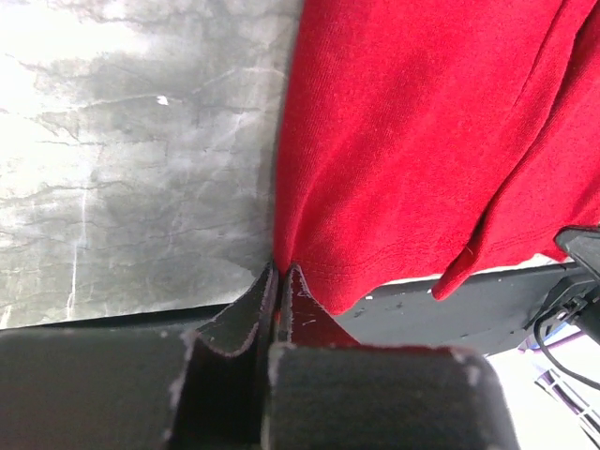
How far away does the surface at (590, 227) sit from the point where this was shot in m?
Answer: Approximately 0.247 metres.
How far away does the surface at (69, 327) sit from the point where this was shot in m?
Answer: Approximately 0.125 metres.
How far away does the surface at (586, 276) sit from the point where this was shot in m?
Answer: Approximately 0.354 metres.
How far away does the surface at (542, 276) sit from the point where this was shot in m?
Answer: Approximately 0.307 metres.
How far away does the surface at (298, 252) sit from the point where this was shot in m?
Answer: Approximately 0.144 metres.
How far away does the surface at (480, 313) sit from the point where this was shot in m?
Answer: Approximately 0.292 metres.
